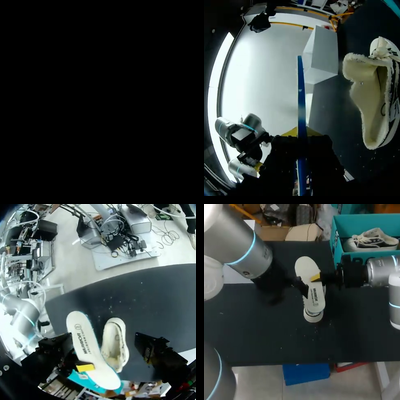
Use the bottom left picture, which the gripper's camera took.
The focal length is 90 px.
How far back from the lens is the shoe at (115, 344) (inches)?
11.7 inches.
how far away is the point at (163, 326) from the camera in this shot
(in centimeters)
24.3 centimeters.
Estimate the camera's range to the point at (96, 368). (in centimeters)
15.7 centimeters.
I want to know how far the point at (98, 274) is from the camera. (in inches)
42.8 inches.
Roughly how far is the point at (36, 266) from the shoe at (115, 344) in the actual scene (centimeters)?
228.4 centimeters.
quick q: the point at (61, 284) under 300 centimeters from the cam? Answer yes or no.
Yes.
